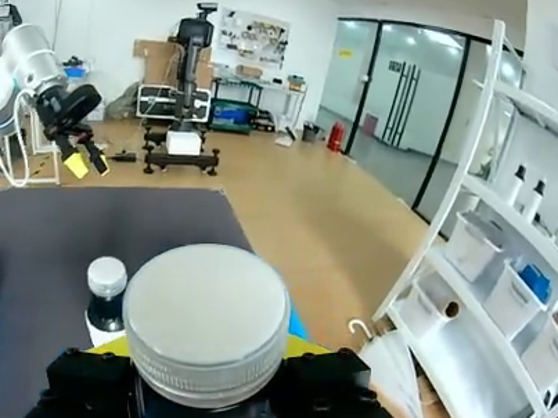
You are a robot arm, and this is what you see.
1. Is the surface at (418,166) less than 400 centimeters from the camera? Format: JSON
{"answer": true}
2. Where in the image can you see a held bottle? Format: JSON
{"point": [208, 321]}
